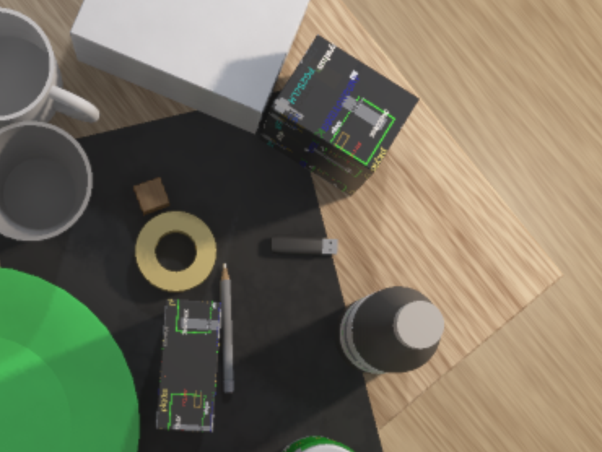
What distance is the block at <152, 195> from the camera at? 1.148 metres
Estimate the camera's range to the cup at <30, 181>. 1.159 metres
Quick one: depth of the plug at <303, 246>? 1.165 metres
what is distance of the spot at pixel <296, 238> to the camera 1.166 metres
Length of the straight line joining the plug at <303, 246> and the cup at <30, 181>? 0.215 metres
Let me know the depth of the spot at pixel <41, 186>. 1.159 metres
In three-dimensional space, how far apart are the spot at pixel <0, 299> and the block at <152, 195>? 0.137 metres
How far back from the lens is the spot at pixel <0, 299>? 1.139 metres
